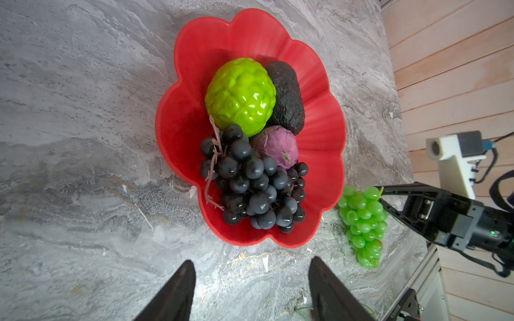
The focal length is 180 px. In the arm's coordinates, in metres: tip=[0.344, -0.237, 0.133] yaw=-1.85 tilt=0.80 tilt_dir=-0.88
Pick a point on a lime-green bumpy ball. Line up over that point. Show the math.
Lime-green bumpy ball: at (240, 94)
Going straight down, the gripper lands at: (193, 233)
Error right in the picture ≈ 0.017 m
Error up in the picture ≈ 0.120 m
Picture right, in the arm's axes = (cos(yaw), sin(yaw)) = (cos(-1.85), sin(-1.85)) = (-0.276, -0.961)
Picture up, in the arm's axes = (-sin(yaw), cos(yaw)) = (0.961, -0.276)
Move = error right × picture right + error up × picture up = 0.017 × (-0.276, -0.961) + 0.120 × (0.961, -0.276) = (0.111, -0.049) m
Target = tip + move = (0.344, -0.237) + (0.111, -0.049) = (0.455, -0.286) m
Length of the move = √(0.111² + (-0.049)²) = 0.121 m
Lined up before the move (within 0.02 m)? 0.121 ≥ 0.02, so no
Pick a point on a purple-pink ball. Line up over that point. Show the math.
Purple-pink ball: at (278, 146)
Going straight down, the gripper lands at: (193, 233)
Error right in the picture ≈ 0.073 m
Error up in the picture ≈ 0.087 m
Picture right, in the arm's axes = (cos(yaw), sin(yaw)) = (cos(-1.85), sin(-1.85)) = (-0.276, -0.961)
Picture up, in the arm's axes = (-sin(yaw), cos(yaw)) = (0.961, -0.276)
Move = error right × picture right + error up × picture up = 0.073 × (-0.276, -0.961) + 0.087 × (0.961, -0.276) = (0.063, -0.094) m
Target = tip + move = (0.344, -0.237) + (0.063, -0.094) = (0.407, -0.331) m
Length of the move = √(0.063² + (-0.094)²) = 0.113 m
Lined up before the move (within 0.02 m)? 0.113 ≥ 0.02, so no
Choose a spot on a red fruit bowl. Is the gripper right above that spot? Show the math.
Red fruit bowl: at (236, 27)
Going straight down, the gripper lands at: (193, 233)
Error right in the picture ≈ 0.021 m
Error up in the picture ≈ 0.205 m
Picture right, in the arm's axes = (cos(yaw), sin(yaw)) = (cos(-1.85), sin(-1.85)) = (-0.276, -0.961)
Picture up, in the arm's axes = (-sin(yaw), cos(yaw)) = (0.961, -0.276)
Move = error right × picture right + error up × picture up = 0.021 × (-0.276, -0.961) + 0.205 × (0.961, -0.276) = (0.191, -0.077) m
Target = tip + move = (0.344, -0.237) + (0.191, -0.077) = (0.535, -0.314) m
Length of the move = √(0.191² + (-0.077)²) = 0.206 m
Lined up (within 0.02 m)? 0.206 ≥ 0.02, so no
